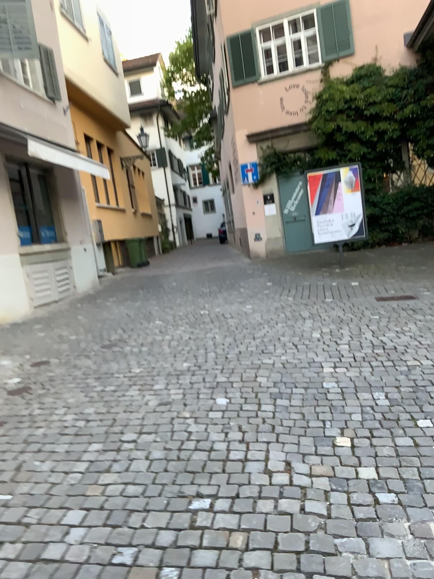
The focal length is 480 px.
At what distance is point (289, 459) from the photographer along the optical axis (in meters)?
2.58

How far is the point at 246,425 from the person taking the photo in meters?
3.01

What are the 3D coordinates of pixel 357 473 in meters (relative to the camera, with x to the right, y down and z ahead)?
(0.71, 0.95, 2.43)

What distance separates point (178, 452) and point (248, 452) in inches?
15.6

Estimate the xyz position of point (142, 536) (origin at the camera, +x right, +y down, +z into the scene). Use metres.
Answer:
(-0.31, 1.06, 2.03)

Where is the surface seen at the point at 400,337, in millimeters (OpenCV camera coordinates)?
(1738, 508, 4566)

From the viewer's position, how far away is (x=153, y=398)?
3.58 metres

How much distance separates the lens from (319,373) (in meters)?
3.83

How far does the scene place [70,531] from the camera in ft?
6.95

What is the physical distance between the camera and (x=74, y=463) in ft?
8.86

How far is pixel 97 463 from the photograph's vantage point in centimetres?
268

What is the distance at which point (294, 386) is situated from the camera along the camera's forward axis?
11.8 feet

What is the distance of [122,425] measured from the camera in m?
3.15

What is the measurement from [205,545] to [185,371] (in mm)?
2241

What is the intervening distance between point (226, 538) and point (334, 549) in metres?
0.43

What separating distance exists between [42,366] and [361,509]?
3.45 metres

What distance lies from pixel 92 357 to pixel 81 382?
658 mm
